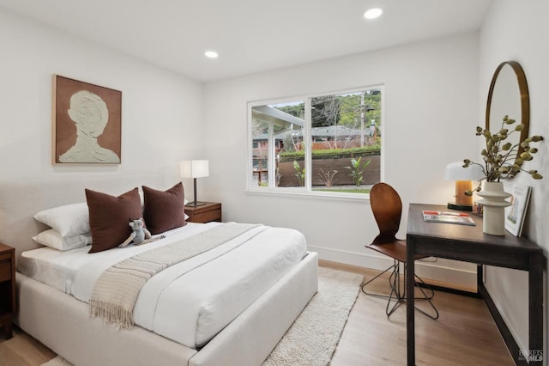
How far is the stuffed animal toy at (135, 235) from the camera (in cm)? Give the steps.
Opposite edges: (119, 246), (148, 231)
True size: about 28.0 cm
Size in the image = sqrt((148 - 119)^2 + (246 - 231)^2) = 33 px
Focal length: about 270 px
Depth = focal length * true size / size in the image = 270 * 28.0 / 33 = 229.1 cm
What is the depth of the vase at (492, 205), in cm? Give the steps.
Opposite edges: (494, 181), (492, 235)
True size: about 30.8 cm
Size in the image = sqrt((494 - 492)^2 + (235 - 181)^2) = 54 px
Depth = focal length * true size / size in the image = 270 * 30.8 / 54 = 154.0 cm
